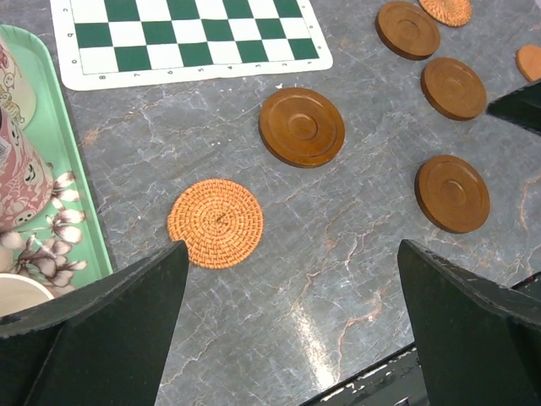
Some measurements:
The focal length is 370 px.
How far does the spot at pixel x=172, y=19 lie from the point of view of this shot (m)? ~0.476m.
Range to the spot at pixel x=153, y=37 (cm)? ~46.1cm.
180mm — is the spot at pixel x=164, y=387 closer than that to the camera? No.
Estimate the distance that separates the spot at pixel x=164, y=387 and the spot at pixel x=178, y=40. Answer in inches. ~15.5in.
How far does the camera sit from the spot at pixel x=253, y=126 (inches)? ~17.6in.
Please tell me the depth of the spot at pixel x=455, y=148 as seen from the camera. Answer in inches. ~19.9in.
